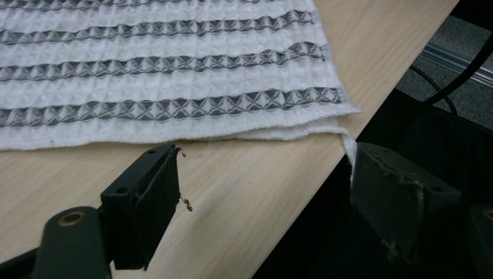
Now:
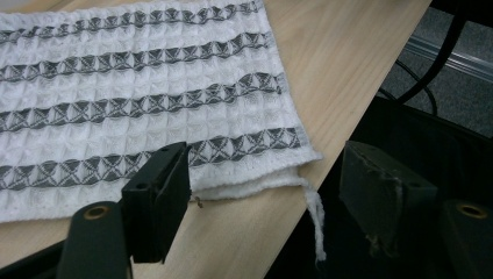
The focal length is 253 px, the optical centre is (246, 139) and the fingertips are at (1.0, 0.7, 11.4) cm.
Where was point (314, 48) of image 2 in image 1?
[352, 29]
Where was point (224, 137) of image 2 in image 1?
[277, 90]
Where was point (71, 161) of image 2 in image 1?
[146, 101]
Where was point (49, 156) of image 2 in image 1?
[128, 96]
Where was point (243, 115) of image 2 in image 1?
[292, 75]
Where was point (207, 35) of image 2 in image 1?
[259, 11]
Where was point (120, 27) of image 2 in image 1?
[184, 0]
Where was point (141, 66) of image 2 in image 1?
[202, 33]
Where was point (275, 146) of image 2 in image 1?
[319, 100]
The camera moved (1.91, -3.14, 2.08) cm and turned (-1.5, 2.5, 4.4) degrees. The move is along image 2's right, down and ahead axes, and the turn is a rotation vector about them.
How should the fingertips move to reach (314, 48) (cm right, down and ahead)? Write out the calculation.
Match in image 1: (352, 29)
Lens distortion: small
Without the rotation = (352, 29) rotated by (1.5, -2.5, -4.4) degrees = (332, 16)
Shift in y = 16 − 48 = -32 px
Pixels from centre = 16 − 139 = -123 px
Depth = (focal length × move down − pixels from centre × move ahead) / shift = (253 × (-3.14) − (-123) × 2.08) / (-32) = (-794.42 − (-255.84)) / (-32) = -538.58 / (-32) = 16.8 cm
Right of the camera = (x − centre x) × depth / focal length = (314 − 246) × 16.8 / 253 = 4.5 cm
Down from the camera = (y − centre y) × depth / focal length = (48 − 139) × 16.8 / 253 = -6.0 cm
Offset = (right, down, depth) − fingertips = (4.5, -6.0, 16.8) − (1.0, 0.7, 11.4) = (3.5, -6.7, 5.4) cm
Would the fingertips close on that exact spot? no
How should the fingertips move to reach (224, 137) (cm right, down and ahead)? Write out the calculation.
Match in image 1: (277, 90)
Lens distortion: small
Without the rotation = (277, 90) rotated by (1.5, -2.5, -4.4) degrees = (262, 81)
Shift in y = 81 − 137 = -56 px
Pixels from centre = 81 − 139 = -58 px
Depth = (focal length × move down − pixels from centre × move ahead) / shift = (253 × (-3.14) − (-58) × 2.08) / (-56) = (-794.42 − (-120.64)) / (-56) = -673.78 / (-56) = 12.0 cm
Right of the camera = (x − centre x) × depth / focal length = (224 − 246) × 12.0 / 253 = -1.0 cm
Down from the camera = (y − centre y) × depth / focal length = (137 − 139) × 12.0 / 253 = -0.1 cm
Offset = (right, down, depth) − fingertips = (-1.0, -0.1, 12.0) − (1.0, 0.7, 11.4) = (-2.0, -0.8, 0.6) cm
Would the fingertips close on that exact spot? maybe
